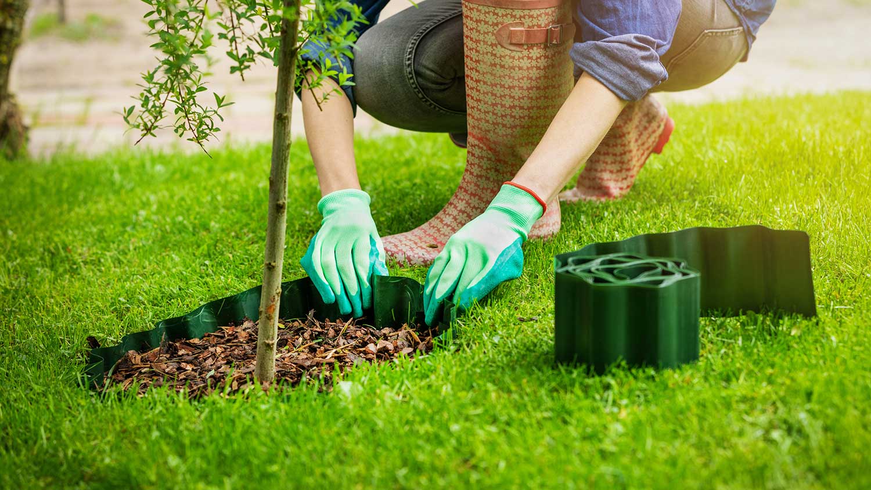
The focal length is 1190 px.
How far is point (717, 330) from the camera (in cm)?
134.1
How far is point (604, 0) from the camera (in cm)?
148.8
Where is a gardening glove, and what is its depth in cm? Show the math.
Position in the image: (482, 251)
Endpoints: (427, 323), (533, 194)
Apparent size = sqrt((533 - 427)^2 + (323 - 194)^2) = 167 px
True size: about 20.3 cm
Distance from the camera = focal length * true size / apparent size = 1190 * 20.3 / 167 = 144.7 cm
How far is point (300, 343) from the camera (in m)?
1.434
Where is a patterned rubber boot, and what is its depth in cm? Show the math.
Position in the image: (623, 152)
Endpoints: (572, 202), (663, 106)
Apparent size = sqrt((663 - 572)^2 + (202 - 106)^2) = 132 px
True size: about 20.5 cm
Distance from the camera = focal length * true size / apparent size = 1190 * 20.5 / 132 = 184.8 cm
